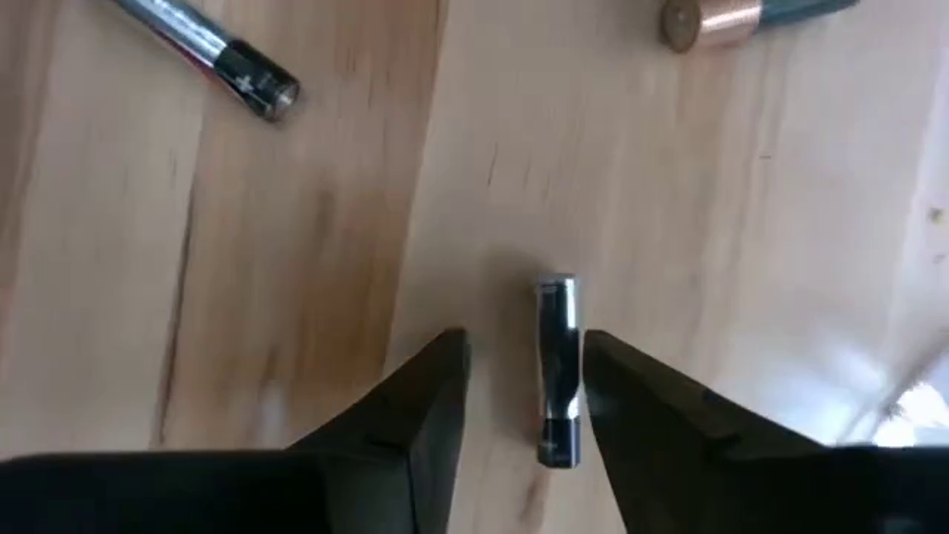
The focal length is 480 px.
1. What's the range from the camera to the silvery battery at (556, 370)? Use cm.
approximately 9.4 centimeters
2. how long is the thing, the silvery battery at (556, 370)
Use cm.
approximately 3.8 centimeters
